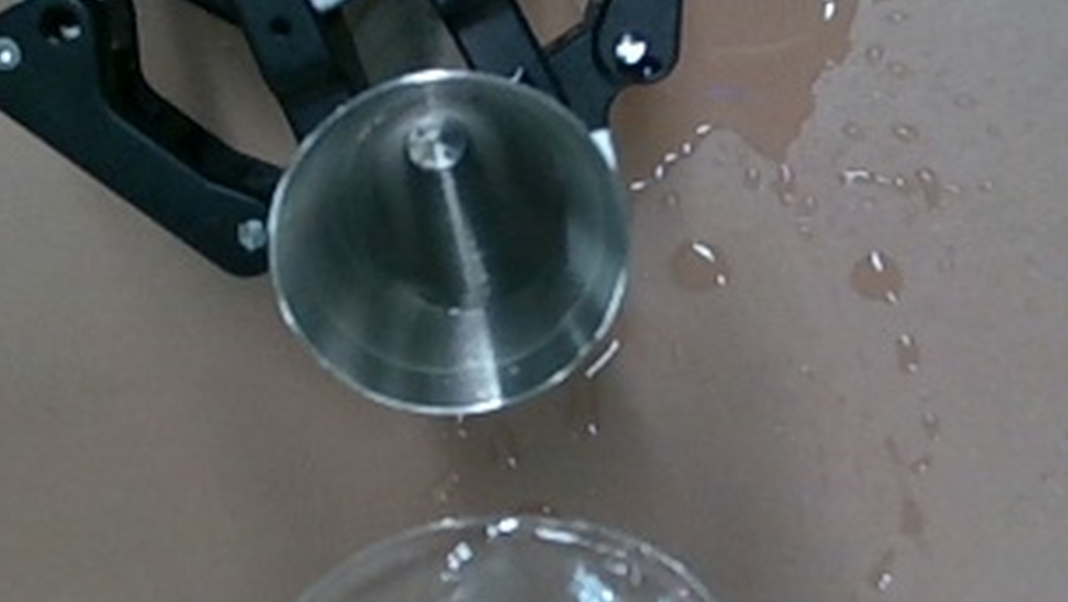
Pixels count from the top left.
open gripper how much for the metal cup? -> Approximately 4.3 cm.
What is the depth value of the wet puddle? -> Approximately 29.9 cm.
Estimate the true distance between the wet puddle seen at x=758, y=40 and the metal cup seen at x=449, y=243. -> Approximately 15.0 cm.
